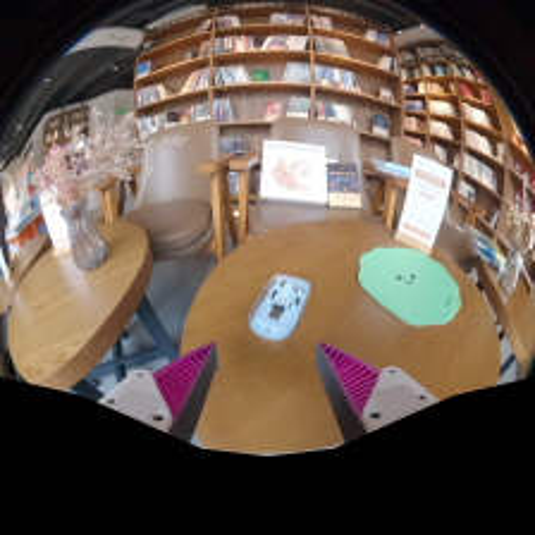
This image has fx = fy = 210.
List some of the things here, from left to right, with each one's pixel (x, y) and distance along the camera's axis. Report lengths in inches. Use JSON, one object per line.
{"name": "brown leather chair", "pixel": [180, 201], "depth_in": 35.8}
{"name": "book", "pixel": [273, 111], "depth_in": 62.2}
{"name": "framed picture", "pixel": [294, 173], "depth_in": 33.8}
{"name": "book", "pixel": [297, 106], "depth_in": 54.0}
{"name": "brown leather chair", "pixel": [340, 142], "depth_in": 33.6}
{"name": "book", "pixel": [342, 177], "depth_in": 33.3}
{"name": "book", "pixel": [378, 120], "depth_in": 55.9}
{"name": "green mouse pad", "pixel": [409, 283], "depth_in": 12.4}
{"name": "white sign stand", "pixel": [431, 182], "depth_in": 12.7}

